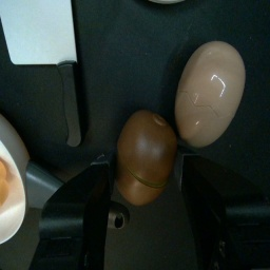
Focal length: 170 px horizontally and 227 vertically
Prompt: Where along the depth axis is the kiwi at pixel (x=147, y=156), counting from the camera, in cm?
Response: 11.1

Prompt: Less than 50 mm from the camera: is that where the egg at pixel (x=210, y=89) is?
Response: nope

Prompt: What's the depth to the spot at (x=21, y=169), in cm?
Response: 13.2

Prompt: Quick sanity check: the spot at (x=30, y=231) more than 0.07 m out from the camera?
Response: yep

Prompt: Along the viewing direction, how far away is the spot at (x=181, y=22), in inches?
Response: 4.7

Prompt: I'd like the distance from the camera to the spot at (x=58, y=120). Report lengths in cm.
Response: 14.3

